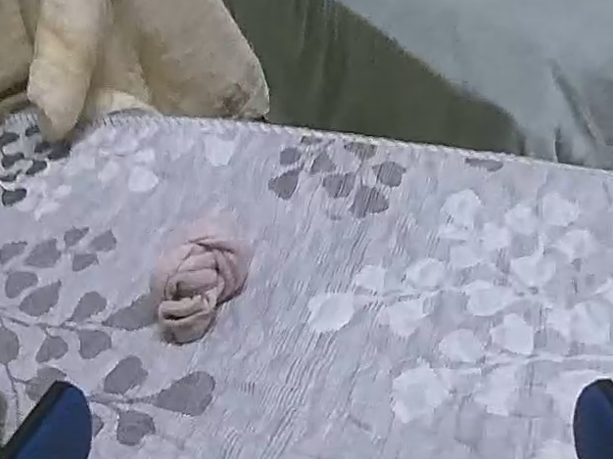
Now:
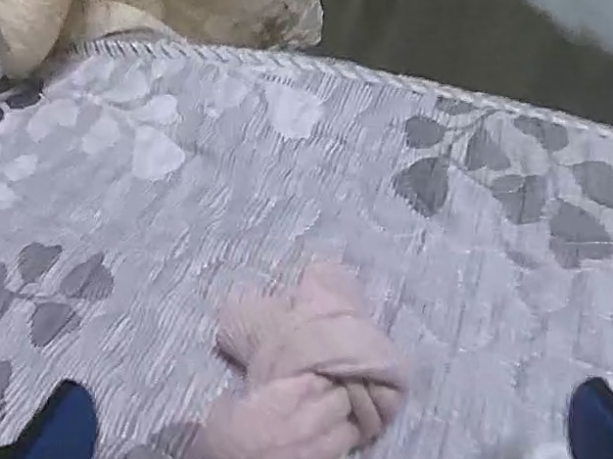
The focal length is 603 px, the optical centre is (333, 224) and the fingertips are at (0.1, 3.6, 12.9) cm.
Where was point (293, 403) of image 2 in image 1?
[184, 256]
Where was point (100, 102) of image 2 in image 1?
[108, 153]
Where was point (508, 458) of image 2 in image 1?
[302, 300]
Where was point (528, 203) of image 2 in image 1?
[342, 187]
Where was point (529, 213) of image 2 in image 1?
[342, 193]
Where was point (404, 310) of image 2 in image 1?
[263, 242]
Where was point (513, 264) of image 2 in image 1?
[328, 218]
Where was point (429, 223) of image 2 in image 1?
[285, 202]
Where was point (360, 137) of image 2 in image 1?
[254, 161]
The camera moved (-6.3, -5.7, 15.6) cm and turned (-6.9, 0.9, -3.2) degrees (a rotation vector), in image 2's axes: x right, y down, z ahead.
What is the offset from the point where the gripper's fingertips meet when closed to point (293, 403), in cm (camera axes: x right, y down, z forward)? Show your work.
Same point in image 1: (184, 256)
Lens distortion: small
Corrected for the turn = (184, 256) rotated by (6.9, -0.9, 3.2) degrees = (174, 175)
Disparity in y = 175 - 403 = -228 px
Pixels from centre = 175 - 224 = -49 px
Depth = (focal length · move down - pixels from centre · move ahead) / disparity = (603 · (-5.7) - (-49) · 15.6) / (-228) = (-3437.1 - (-764.4)) / (-228) = -2672.7 / (-228) = 11.7 cm
Right of the camera = (x - centre x) · depth / focal length = (293 - 333) · 11.7 / 603 = -0.8 cm
Down from the camera = (y - centre y) · depth / focal length = (403 - 224) · 11.7 / 603 = 3.5 cm
Offset = (right, down, depth) - fingertips = (-0.8, 3.5, 11.7) - (0.1, 3.6, 12.9) = (-0.9, -0.1, -1.2) cm
Would the fingertips close on that exact spot? yes
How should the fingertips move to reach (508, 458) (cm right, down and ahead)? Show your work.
Same point in image 1: (302, 300)
Lens distortion: too large to triangulate
Estimated depth ≈ 13.6 cm
Right of the camera ≈ 4.3 cm
Down from the camera ≈ 5.8 cm
Offset = (right, down, depth) - fingertips = (4.3, 5.8, 13.6) - (0.1, 3.6, 12.9) = (4.2, 2.2, 0.7) cm
Would the fingertips close on that exact spot? no
